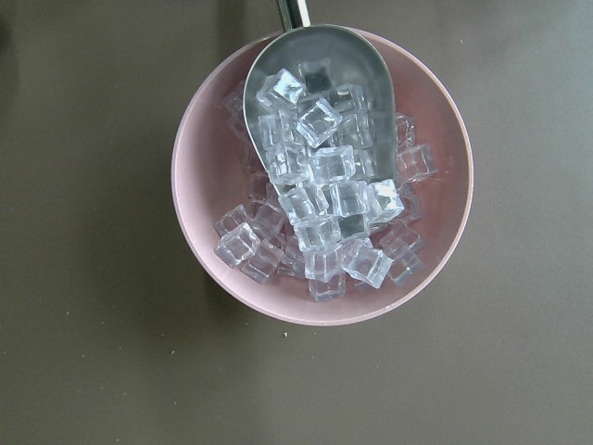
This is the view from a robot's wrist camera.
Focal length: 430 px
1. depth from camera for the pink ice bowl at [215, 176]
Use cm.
33.4
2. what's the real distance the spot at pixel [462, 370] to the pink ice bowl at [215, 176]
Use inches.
10.6
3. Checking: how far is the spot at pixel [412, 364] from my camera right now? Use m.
0.373
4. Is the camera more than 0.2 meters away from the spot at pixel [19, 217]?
Yes.
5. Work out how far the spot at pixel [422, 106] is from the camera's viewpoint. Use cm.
31.1
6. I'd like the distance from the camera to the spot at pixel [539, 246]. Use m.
0.380
